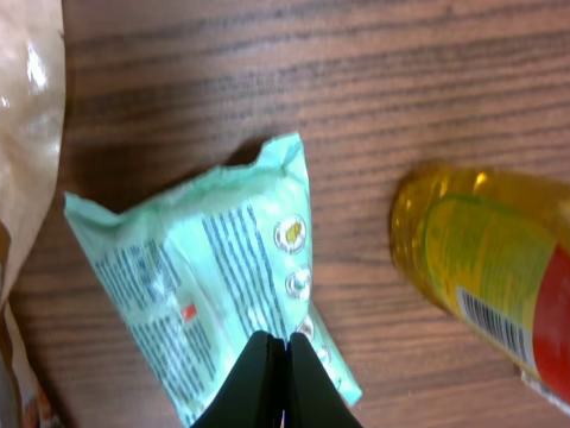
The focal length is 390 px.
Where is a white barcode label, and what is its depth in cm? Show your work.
Location: (506, 332)
Edge pixels: (457, 294), (532, 352)
Span in pixels = √((532 - 457)² + (352 - 294)²) = 95 px
Real span ≈ 3.0 cm
Depth = focal length · real span / span in pixels = 390 · 3.0 / 95 = 12.3 cm
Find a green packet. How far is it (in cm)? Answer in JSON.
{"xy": [200, 257], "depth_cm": 12.7}
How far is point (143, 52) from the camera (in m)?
0.13
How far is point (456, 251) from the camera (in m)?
0.13
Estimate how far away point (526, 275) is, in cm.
10.7
